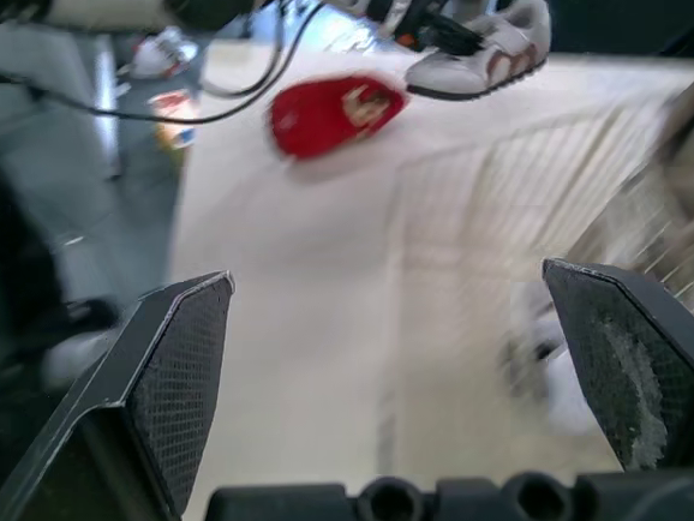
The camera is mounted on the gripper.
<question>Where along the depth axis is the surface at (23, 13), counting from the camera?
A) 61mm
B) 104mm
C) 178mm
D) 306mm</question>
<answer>D</answer>
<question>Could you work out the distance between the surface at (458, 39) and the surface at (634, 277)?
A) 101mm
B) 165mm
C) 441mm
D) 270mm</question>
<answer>C</answer>
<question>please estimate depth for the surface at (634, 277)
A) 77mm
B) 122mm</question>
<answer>A</answer>
